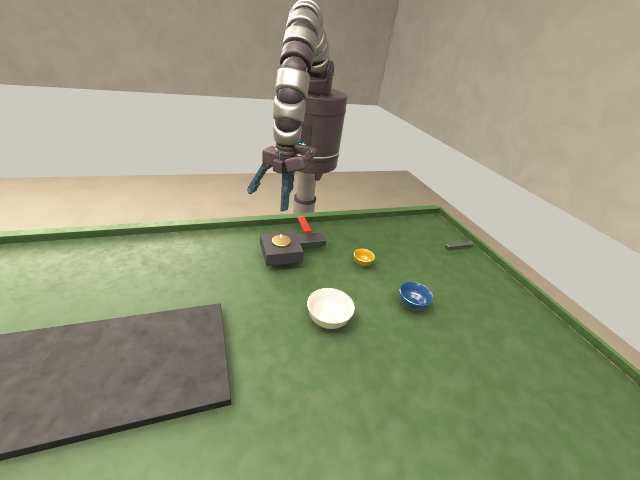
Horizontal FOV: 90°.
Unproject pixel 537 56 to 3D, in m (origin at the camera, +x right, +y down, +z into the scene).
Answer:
(2.794, -2.357, 4.125)

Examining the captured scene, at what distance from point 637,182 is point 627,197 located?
0.17 metres

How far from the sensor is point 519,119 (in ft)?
14.53

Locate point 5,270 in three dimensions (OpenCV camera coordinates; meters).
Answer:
(-0.961, 0.093, 0.981)

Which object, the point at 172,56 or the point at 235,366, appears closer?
the point at 235,366

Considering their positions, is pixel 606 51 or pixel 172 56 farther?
pixel 172 56

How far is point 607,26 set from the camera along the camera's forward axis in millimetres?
3405

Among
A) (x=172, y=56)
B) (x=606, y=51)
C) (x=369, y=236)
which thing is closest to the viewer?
(x=369, y=236)

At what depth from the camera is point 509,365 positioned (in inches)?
36.07

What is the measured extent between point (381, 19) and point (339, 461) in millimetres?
8125

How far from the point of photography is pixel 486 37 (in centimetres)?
481.5

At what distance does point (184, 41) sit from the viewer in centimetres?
599.2

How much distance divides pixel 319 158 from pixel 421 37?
6.17 m

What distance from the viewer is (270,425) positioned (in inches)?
27.81

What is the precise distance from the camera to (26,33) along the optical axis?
207.93 inches

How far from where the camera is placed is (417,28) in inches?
246.66

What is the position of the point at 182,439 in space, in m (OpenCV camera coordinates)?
(-0.284, 0.412, 0.663)

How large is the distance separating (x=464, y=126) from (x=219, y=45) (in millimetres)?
4805

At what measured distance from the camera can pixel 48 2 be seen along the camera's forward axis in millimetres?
5158

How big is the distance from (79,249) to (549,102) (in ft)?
16.55

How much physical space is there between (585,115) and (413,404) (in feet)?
14.49

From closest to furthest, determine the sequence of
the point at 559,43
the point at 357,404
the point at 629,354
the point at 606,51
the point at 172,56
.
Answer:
the point at 357,404, the point at 629,354, the point at 606,51, the point at 559,43, the point at 172,56

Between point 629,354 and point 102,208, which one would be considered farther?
point 102,208
